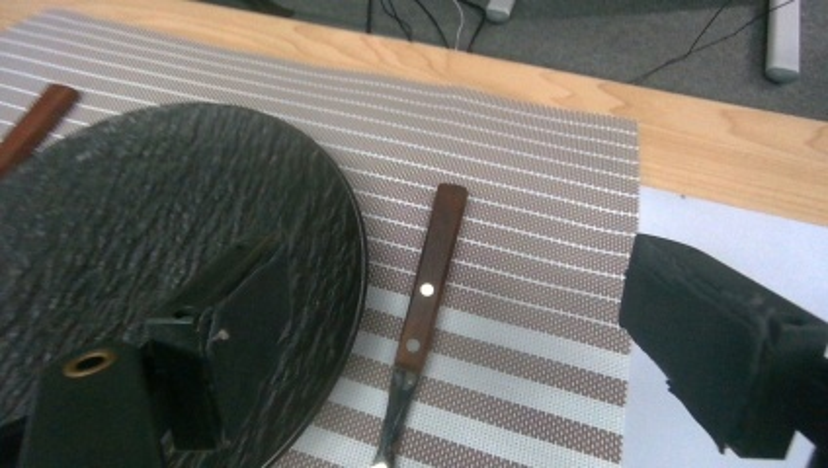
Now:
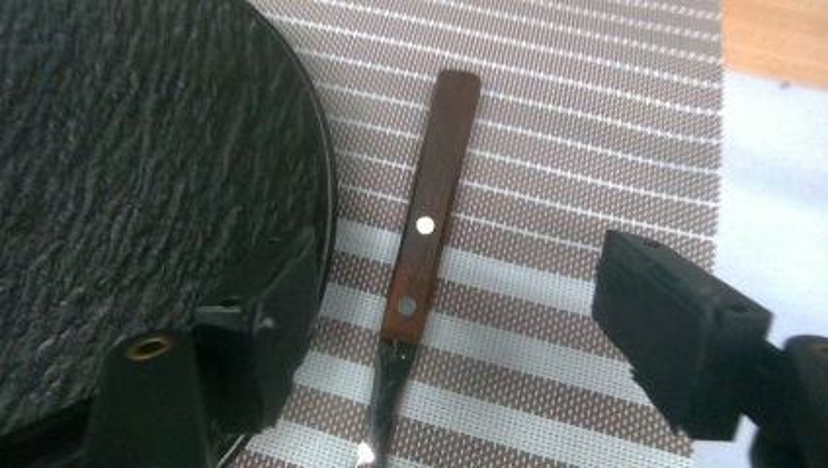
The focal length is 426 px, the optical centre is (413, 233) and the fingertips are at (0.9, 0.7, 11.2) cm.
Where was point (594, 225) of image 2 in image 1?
[551, 293]
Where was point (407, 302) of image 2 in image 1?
[413, 343]
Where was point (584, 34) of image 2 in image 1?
[542, 159]
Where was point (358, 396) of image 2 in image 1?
[377, 412]
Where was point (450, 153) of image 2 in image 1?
[445, 239]
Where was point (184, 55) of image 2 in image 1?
[266, 172]
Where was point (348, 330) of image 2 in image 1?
[371, 364]
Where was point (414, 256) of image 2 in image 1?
[419, 311]
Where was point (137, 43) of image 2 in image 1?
[235, 163]
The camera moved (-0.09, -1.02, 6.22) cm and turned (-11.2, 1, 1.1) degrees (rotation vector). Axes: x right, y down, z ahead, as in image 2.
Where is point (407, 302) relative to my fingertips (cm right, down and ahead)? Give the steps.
Same point in image 1: (413, 343)
Lens distortion: small
Corrected for the turn = (413, 343) rotated by (11.2, -1, -1.1) degrees = (407, 257)
Shift in y = 257 - 302 = -45 px
Pixels from centre = 257 - 233 = 24 px
Depth = (focal length · move down - pixels from centre · move ahead) / shift = (426 · (-1.02) - 24 · 6.22) / (-45) = (-434.52 - 149.28) / (-45) = -583.8 / (-45) = 13.0 cm
Right of the camera = (x - centre x) · depth / focal length = (407 - 413) · 13.0 / 426 = -0.2 cm
Down from the camera = (y - centre y) · depth / focal length = (302 - 233) · 13.0 / 426 = 2.1 cm
From the fingertips = (right, down, depth) - fingertips = (-0.2, 2.1, 13.0) - (0.9, 0.7, 11.2) = (-1.1, 1.4, 1.8) cm
Between the fingers? no
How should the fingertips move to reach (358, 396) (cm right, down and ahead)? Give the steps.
Same point in image 1: (377, 412)
Lens distortion: small
Corrected for the turn = (377, 412) rotated by (11.2, -1, -1.1) degrees = (374, 321)
Shift in y = 321 - 396 = -75 px
Pixels from centre = 321 - 233 = 88 px
Depth = (focal length · move down - pixels from centre · move ahead) / shift = (426 · (-1.02) - 88 · 6.22) / (-75) = (-434.52 - 547.36) / (-75) = -981.88 / (-75) = 13.1 cm
Right of the camera = (x - centre x) · depth / focal length = (358 - 413) · 13.1 / 426 = -1.7 cm
Down from the camera = (y - centre y) · depth / focal length = (396 - 233) · 13.1 / 426 = 5.0 cm
From the fingertips = (right, down, depth) - fingertips = (-1.7, 5.0, 13.1) - (0.9, 0.7, 11.2) = (-2.6, 4.3, 1.9) cm
Between the fingers? no
